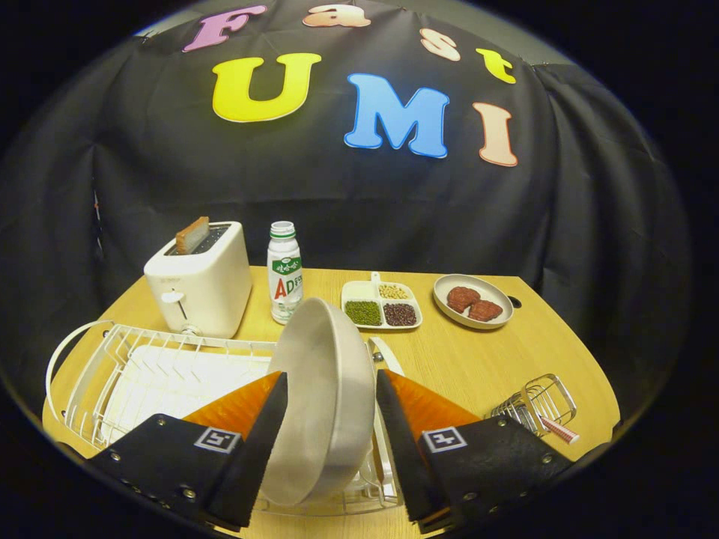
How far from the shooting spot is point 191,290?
267 millimetres

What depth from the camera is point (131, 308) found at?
366 mm

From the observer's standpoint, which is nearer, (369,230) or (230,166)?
(230,166)

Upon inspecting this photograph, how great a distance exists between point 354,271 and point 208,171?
535 millimetres

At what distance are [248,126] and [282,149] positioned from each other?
13.6 centimetres

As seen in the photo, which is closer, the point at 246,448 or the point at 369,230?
the point at 246,448

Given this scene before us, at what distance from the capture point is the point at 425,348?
0.411 m

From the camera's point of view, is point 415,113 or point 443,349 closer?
point 443,349

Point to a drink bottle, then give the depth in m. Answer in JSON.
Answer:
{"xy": [284, 273], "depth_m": 0.350}

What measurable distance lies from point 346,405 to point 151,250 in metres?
0.843

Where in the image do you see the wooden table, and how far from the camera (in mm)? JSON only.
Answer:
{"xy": [472, 359], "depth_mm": 385}

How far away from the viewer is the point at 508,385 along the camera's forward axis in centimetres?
31.9

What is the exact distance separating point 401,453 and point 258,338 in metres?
0.357

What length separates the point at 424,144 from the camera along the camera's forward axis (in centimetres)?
66.4

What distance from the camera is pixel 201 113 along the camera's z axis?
1.478ft

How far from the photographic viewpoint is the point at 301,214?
0.697 m

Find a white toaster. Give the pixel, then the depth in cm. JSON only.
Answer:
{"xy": [198, 281], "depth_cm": 26.7}

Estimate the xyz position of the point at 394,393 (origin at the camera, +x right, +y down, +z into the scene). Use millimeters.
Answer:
(19, 70, 107)

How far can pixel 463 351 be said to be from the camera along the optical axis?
1.335ft

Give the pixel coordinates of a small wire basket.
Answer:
(536, 404)

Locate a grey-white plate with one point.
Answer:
[321, 352]

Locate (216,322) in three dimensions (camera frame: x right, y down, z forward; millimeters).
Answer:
(-208, 88, 309)

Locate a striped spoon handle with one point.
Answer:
(560, 431)
